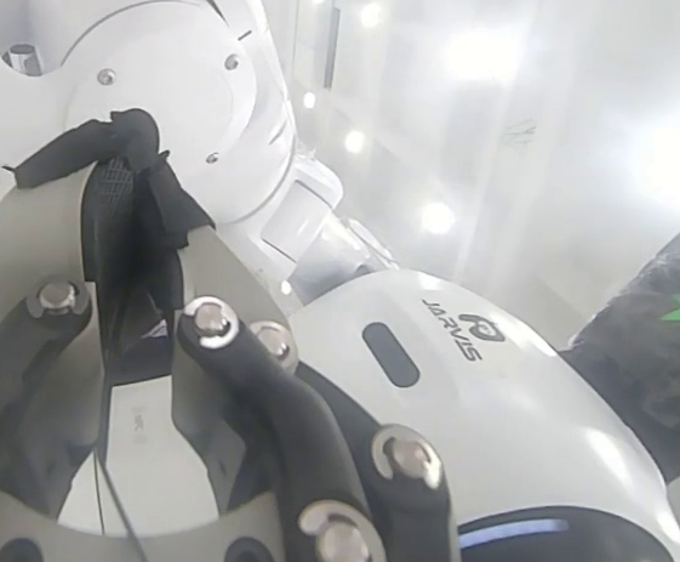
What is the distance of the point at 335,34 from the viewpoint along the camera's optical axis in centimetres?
638.4

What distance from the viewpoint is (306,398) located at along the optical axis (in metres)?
0.084

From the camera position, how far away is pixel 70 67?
5.99 inches

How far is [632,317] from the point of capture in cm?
64.3

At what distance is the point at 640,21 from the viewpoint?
430.0 cm

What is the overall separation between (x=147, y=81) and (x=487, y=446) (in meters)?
0.390

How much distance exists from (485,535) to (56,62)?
0.425 m

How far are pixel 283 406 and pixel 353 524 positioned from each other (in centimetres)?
1.7

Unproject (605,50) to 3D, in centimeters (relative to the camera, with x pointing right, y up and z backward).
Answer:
(175.9, 170.2, -451.4)

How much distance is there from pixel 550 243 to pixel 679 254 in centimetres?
476.7

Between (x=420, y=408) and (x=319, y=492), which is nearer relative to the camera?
(x=319, y=492)

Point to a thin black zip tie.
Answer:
[115, 495]

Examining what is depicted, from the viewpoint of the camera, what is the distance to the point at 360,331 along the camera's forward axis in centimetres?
54.1

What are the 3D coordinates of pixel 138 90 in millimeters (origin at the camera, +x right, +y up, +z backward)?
(-65, 63, -163)

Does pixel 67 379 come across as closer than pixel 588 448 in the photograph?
Yes

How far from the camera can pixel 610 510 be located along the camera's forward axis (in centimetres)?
48.5

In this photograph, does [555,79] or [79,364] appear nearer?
[79,364]

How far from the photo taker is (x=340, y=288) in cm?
60.8
